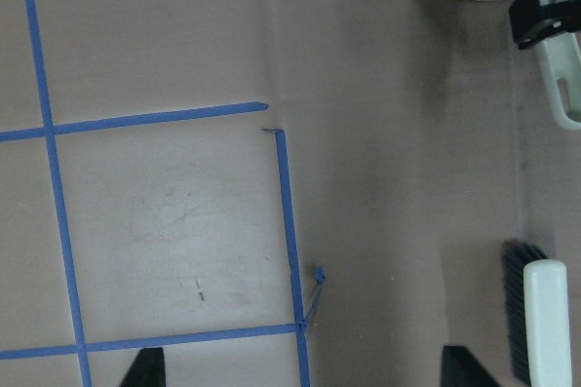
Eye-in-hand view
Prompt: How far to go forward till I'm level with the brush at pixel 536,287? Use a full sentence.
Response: Along the tool axis, the brush at pixel 536,287 sits beyond the tool tip by 25.5 cm.

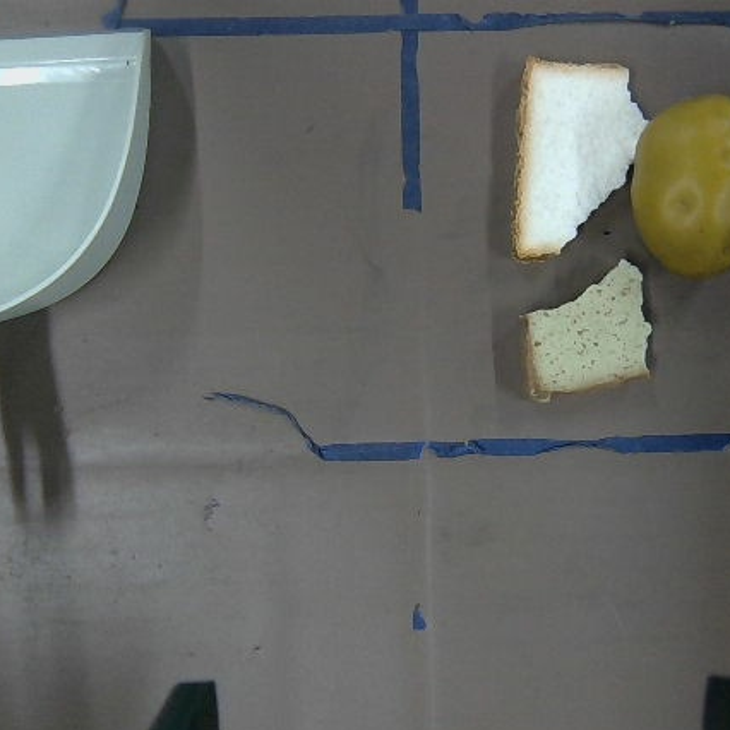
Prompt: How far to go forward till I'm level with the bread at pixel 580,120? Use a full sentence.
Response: Along the tool axis, the bread at pixel 580,120 sits beyond the tool tip by 29.1 cm.

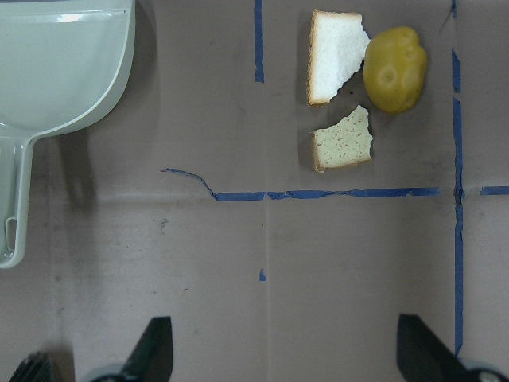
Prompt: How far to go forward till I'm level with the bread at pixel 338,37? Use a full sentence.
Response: Along the tool axis, the bread at pixel 338,37 sits beyond the tool tip by 28.5 cm.

